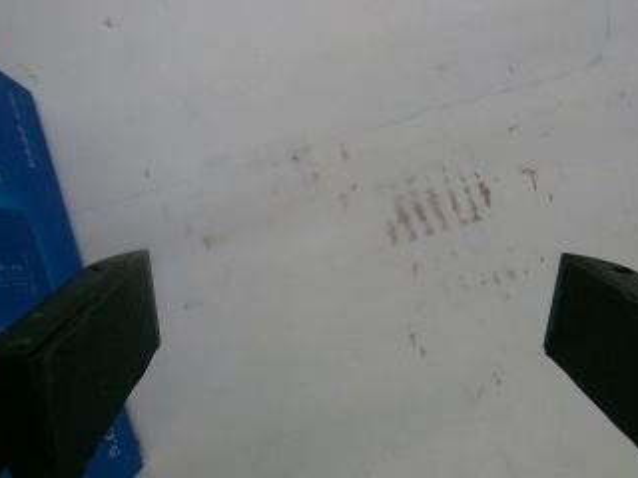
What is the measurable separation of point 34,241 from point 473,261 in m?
0.254

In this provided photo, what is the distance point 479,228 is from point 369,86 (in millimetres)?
116

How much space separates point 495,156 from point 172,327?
23.4 cm

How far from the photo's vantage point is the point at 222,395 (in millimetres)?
266

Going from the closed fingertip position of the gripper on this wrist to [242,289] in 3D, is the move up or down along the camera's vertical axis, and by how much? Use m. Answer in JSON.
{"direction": "down", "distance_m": 0.024}

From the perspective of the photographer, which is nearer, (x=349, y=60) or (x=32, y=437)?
(x=32, y=437)

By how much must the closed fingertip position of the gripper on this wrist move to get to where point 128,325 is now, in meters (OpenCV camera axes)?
(-0.044, 0.009, -0.030)

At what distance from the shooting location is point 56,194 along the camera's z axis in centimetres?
25.8

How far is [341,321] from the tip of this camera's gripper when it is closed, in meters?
0.165

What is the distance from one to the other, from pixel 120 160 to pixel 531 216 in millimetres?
266

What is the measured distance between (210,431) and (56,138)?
208 millimetres

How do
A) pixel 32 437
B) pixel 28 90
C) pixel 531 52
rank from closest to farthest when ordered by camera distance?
pixel 32 437 < pixel 28 90 < pixel 531 52

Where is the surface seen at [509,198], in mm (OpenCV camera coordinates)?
(123, -26, 283)

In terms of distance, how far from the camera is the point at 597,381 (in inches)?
3.30

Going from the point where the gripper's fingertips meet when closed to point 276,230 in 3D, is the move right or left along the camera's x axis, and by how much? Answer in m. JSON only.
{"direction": "left", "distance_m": 0.034}

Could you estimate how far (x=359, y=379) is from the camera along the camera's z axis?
0.272 metres

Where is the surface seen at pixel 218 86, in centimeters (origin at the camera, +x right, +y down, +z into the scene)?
(-6.5, -9.8, 27.6)

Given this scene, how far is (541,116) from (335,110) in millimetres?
136

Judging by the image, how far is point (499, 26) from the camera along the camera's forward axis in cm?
28.9

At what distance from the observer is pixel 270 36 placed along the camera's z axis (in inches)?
11.01

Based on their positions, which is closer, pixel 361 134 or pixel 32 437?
pixel 32 437

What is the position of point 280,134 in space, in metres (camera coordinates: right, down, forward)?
(-0.025, -0.067, 0.277)

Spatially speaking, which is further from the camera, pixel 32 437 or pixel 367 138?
pixel 367 138

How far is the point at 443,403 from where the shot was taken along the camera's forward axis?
274 millimetres

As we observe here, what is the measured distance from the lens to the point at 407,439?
272mm

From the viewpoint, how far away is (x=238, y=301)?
0.884 feet

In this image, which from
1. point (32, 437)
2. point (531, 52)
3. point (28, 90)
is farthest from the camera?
point (531, 52)
